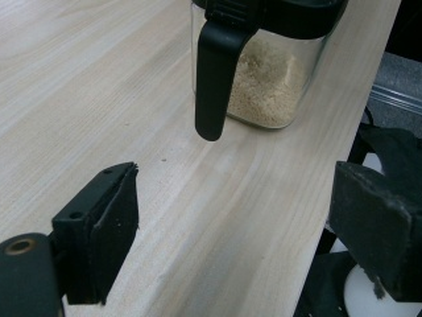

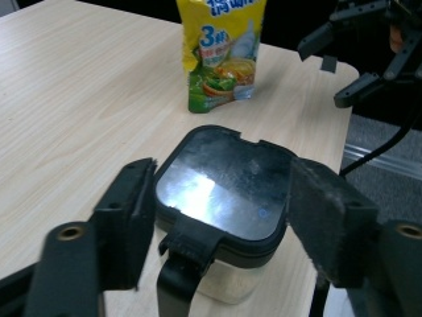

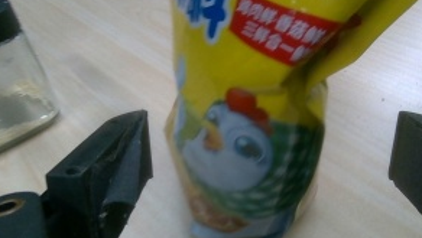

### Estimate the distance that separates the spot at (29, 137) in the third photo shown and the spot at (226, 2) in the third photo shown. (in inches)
Approximately 7.5 inches.

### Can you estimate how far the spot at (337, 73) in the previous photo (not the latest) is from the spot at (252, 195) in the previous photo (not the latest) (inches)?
Approximately 13.4 inches.

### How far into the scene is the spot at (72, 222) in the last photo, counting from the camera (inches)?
Approximately 2.7 inches.

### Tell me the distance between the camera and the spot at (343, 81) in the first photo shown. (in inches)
Approximately 8.5 inches.

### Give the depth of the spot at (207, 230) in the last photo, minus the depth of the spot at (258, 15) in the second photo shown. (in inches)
-5.6 inches.

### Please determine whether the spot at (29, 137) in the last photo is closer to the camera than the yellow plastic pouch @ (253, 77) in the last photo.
No.

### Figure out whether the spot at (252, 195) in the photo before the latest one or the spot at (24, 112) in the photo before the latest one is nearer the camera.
The spot at (252, 195) in the photo before the latest one.

